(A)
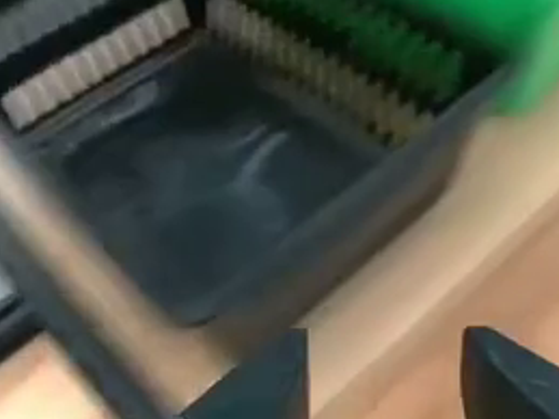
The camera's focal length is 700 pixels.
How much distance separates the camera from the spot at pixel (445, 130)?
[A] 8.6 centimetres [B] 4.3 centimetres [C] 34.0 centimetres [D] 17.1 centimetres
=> [D]
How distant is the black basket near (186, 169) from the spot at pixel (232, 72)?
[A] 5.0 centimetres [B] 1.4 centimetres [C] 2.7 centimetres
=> [A]
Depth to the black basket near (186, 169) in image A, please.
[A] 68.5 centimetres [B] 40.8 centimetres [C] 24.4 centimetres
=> [C]
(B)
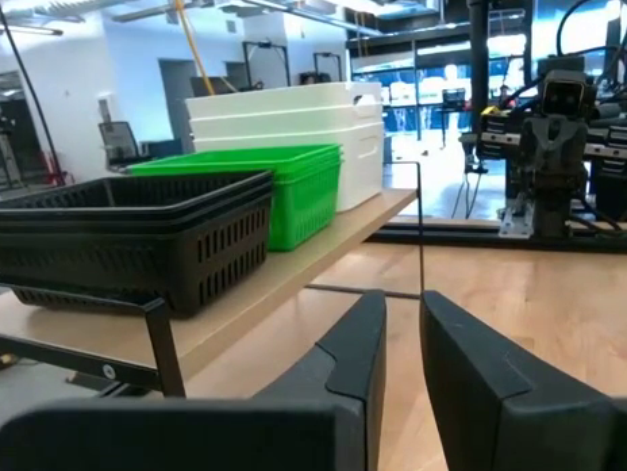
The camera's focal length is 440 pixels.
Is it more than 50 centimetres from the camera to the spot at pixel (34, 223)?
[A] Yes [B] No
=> [B]
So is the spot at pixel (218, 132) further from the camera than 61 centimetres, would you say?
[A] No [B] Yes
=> [A]
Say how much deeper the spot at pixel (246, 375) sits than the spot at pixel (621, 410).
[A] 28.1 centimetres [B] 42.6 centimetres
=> [B]
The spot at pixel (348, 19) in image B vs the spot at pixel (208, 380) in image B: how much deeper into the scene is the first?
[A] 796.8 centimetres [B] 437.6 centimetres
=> [B]
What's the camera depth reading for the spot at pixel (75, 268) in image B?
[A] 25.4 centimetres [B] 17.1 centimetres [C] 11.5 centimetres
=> [A]
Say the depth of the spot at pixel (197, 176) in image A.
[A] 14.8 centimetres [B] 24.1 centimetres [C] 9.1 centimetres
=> [B]
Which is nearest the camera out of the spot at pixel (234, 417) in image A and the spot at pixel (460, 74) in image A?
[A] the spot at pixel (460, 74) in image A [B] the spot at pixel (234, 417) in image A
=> [B]
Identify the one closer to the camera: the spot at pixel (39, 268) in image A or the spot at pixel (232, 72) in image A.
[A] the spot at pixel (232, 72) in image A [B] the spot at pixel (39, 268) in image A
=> [B]
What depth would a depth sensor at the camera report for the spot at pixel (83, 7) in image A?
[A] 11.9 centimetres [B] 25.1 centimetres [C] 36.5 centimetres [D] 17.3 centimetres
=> [B]
